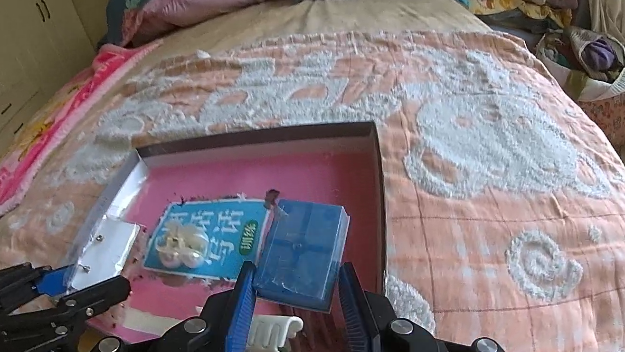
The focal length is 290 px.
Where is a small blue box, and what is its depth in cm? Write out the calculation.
Pixel: (298, 264)
Endpoints: (290, 305), (312, 203)
Apparent size = sqrt((312 - 290)^2 + (305 - 203)^2) = 104 px
Actual size ≈ 4.3 cm
Distance = focal length * actual size / apparent size = 290 * 4.3 / 104 = 12.0 cm
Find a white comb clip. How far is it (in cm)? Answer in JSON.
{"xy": [269, 331], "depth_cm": 15.2}
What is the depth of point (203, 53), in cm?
60.9
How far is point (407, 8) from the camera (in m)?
0.664
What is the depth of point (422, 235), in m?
0.216
